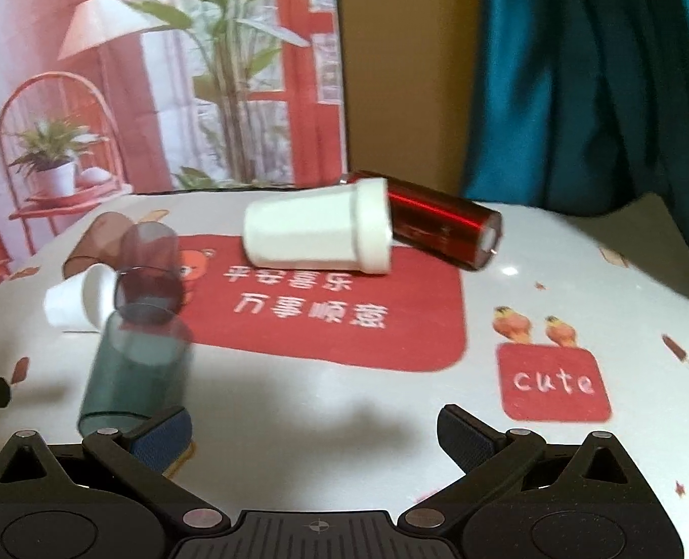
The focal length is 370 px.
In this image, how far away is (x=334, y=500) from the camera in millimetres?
188

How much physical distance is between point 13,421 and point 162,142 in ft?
2.190

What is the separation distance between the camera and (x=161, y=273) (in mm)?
291

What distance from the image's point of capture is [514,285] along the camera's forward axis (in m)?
0.350

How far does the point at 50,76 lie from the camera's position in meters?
0.572

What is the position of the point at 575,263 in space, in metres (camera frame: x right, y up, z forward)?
(0.271, 0.025, 0.382)

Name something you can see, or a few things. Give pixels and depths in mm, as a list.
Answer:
- red mat (343, 305): 334 mm
- cup (138, 365): 214 mm

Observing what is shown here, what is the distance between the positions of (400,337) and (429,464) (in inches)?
4.44

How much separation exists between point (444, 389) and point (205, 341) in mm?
195

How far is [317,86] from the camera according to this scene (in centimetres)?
66.4

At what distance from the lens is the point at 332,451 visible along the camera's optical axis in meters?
0.216

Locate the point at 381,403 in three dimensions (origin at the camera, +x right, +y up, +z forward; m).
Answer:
(0.026, -0.083, 0.245)

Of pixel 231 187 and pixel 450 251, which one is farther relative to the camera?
pixel 231 187

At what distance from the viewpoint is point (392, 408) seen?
242 mm

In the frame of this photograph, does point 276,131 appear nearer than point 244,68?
No

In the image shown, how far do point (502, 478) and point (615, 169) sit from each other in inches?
21.32

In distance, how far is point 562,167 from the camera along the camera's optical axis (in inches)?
17.76
